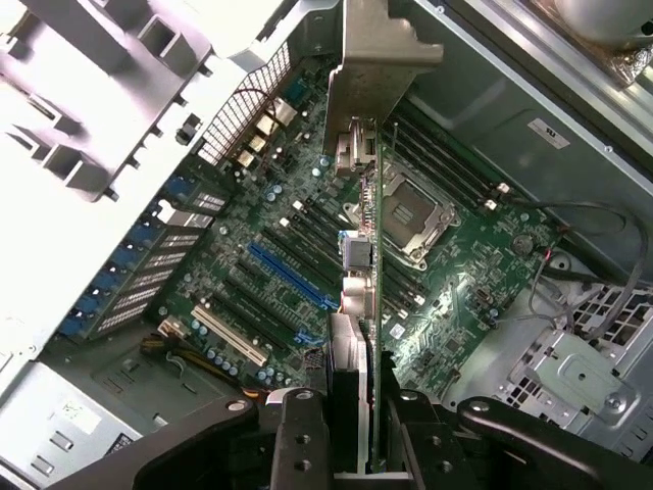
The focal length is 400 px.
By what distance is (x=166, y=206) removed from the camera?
0.935 ft

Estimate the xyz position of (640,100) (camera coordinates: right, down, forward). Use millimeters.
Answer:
(336, -160, 424)

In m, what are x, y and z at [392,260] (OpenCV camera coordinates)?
(0.066, 0.011, 0.395)

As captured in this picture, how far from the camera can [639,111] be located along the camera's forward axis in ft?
1.393

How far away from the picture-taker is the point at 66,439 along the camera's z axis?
0.253 metres

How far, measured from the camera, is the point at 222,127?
0.309 meters

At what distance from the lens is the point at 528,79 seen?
24.8 cm

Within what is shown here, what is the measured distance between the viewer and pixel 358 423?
0.382 feet

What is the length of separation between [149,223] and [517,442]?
0.261 metres

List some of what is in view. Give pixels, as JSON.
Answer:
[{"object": "gpu", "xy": [359, 265]}, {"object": "bracket", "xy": [378, 51]}]

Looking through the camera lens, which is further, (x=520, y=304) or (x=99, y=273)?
(x=520, y=304)

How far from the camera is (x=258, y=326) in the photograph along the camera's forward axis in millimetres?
393

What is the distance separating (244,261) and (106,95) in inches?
8.63

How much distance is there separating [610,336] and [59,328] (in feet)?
1.428

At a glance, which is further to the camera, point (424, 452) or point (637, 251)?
point (637, 251)

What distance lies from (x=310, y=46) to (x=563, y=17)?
0.278 metres

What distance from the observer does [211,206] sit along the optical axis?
0.351 m

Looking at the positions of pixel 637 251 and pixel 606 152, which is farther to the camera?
pixel 637 251
